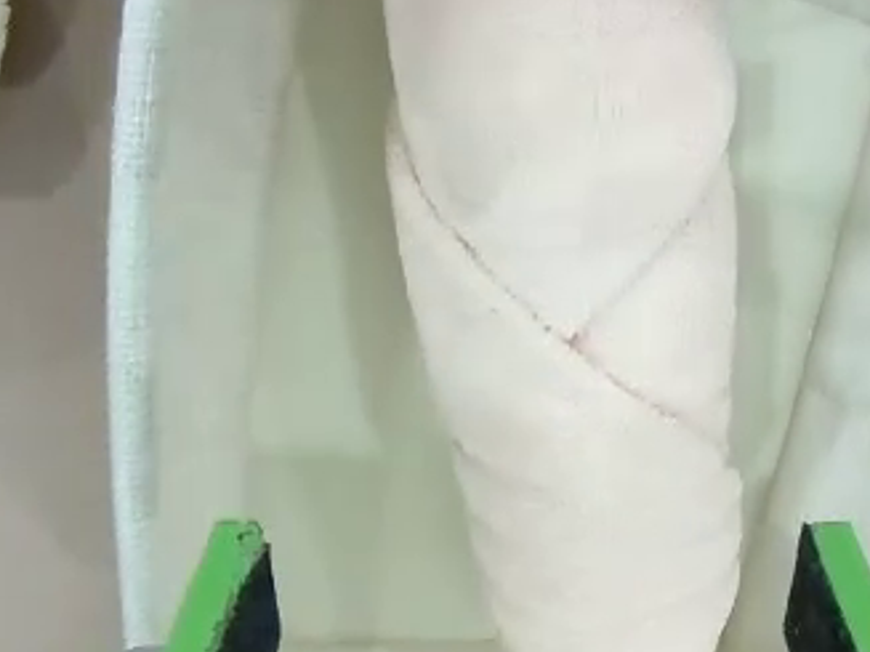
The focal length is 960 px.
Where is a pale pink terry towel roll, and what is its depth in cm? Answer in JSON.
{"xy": [557, 38], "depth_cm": 18.3}
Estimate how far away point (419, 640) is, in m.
0.313
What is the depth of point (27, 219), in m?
0.239
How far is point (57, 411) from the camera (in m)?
0.259
